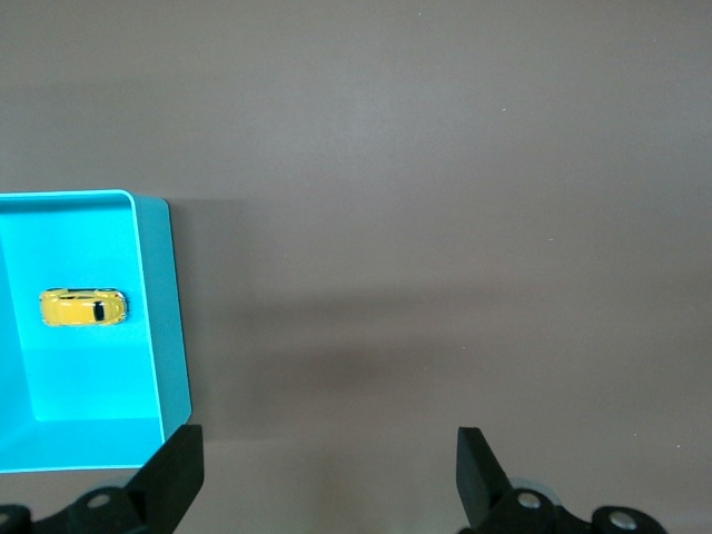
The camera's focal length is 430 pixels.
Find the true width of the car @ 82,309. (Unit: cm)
About 4.6 cm
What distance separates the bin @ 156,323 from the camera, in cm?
About 49.7 cm
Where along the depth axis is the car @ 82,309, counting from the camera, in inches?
About 21.1 in
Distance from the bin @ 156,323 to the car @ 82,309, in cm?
About 11.9 cm
